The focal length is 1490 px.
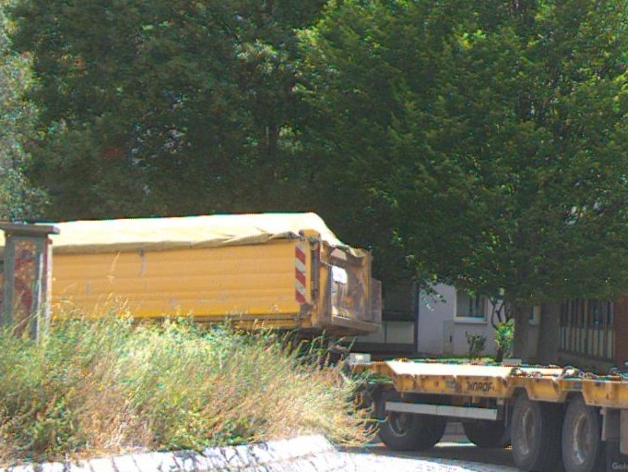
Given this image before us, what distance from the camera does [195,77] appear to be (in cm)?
2729

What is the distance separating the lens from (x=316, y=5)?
91.9 ft

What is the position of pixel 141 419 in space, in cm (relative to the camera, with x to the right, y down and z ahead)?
(-104, 107, 938)

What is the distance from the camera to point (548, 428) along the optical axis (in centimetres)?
1399

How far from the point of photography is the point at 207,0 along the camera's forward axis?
89.6 ft

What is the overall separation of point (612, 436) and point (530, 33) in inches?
577

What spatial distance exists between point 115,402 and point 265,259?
445 inches

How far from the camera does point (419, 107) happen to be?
23792 millimetres

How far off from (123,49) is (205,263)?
8.29 meters

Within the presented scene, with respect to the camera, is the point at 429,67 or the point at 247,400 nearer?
the point at 247,400

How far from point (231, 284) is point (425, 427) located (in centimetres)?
354

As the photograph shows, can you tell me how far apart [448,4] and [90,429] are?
15591 millimetres

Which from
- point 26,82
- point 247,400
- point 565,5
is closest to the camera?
point 247,400

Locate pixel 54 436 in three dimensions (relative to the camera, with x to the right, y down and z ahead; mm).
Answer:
(-1436, 1073, 8689)

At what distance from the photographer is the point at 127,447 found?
9.30 metres

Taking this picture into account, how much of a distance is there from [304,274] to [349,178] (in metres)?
5.54

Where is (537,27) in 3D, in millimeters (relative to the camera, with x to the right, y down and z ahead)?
(3913, -3520, 26126)

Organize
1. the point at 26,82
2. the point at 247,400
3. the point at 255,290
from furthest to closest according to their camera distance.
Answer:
the point at 26,82 → the point at 255,290 → the point at 247,400

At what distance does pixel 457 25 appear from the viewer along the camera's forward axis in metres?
23.4

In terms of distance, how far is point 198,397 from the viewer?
961cm

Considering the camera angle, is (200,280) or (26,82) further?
(26,82)

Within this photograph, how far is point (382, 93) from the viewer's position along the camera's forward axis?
25559 mm

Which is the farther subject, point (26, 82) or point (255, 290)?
point (26, 82)
